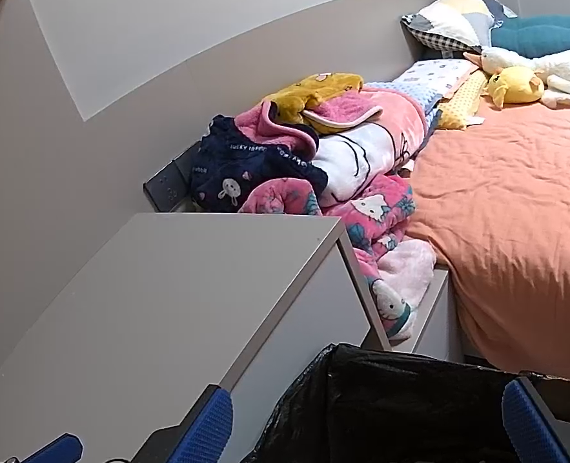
Camera distance of the spot at [386, 275]? Report lengths in inches. Tell me briefly.
Answer: Maybe 27.8 in.
So how far is the spot at [375, 123] from the spot at [33, 187]? Report lengths in inches. Answer in a sentence.
Answer: It's about 29.4 in.
If you stretched a string from the spot at [386, 275] straight to the spot at [369, 10], how long would it be? Report lengths in inches. Tell me briefly.
Answer: Somewhere around 46.1 in.
If I'm looking through this camera, how far away is the spot at [375, 123]? Report lengths in inches. Answer in a sentence.
Answer: It's about 35.6 in away.
